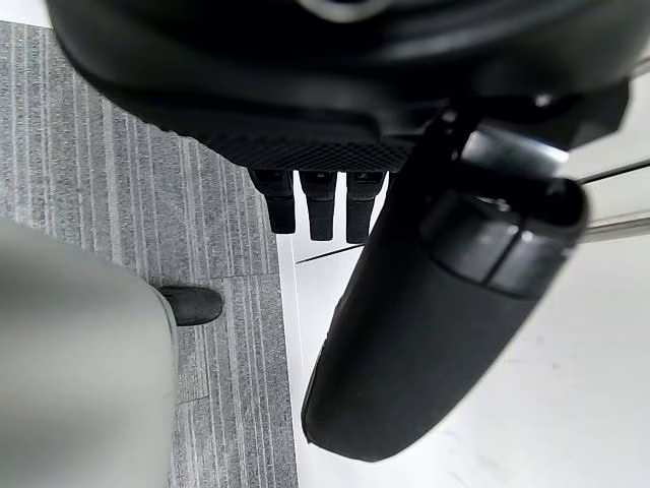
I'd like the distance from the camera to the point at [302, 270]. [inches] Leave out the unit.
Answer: 20.5
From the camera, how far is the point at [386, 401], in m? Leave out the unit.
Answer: 0.063
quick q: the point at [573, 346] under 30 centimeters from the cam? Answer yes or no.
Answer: yes
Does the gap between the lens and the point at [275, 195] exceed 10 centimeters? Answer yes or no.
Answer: yes
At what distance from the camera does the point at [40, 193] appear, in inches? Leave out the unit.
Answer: 18.5
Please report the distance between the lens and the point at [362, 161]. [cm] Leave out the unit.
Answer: 7.7
